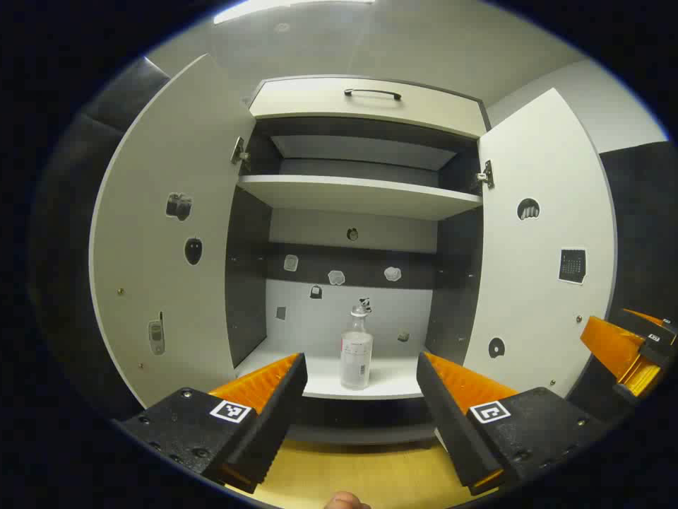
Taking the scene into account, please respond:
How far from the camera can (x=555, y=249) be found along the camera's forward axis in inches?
6.48

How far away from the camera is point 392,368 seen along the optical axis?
0.441m

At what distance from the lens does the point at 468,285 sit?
1.257 feet

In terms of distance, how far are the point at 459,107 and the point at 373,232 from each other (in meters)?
0.426

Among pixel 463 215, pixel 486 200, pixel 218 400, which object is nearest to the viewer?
pixel 218 400

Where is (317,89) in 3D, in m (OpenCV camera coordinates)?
(-0.056, -0.382, 0.344)

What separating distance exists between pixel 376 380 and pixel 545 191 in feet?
1.539

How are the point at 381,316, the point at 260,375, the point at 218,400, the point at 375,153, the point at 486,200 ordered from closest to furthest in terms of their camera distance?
the point at 218,400 → the point at 260,375 → the point at 486,200 → the point at 375,153 → the point at 381,316

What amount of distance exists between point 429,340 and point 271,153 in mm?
709

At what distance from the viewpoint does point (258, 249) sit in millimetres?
546

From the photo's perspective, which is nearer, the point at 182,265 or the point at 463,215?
the point at 182,265

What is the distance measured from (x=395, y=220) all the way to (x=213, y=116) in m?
0.517

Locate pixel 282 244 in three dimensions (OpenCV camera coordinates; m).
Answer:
(-0.161, -0.030, 0.623)

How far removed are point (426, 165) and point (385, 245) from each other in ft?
0.926

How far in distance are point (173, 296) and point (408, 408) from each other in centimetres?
61.9

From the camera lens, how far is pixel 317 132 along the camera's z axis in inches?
16.69

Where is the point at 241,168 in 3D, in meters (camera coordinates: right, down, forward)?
(-0.184, -0.178, 0.363)

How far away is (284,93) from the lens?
0.348 metres

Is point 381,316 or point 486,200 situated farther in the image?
point 381,316

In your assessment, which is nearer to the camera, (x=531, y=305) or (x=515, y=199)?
(x=531, y=305)

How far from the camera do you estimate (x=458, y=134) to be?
340mm

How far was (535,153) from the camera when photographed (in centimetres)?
18.2

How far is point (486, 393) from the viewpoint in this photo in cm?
7.1
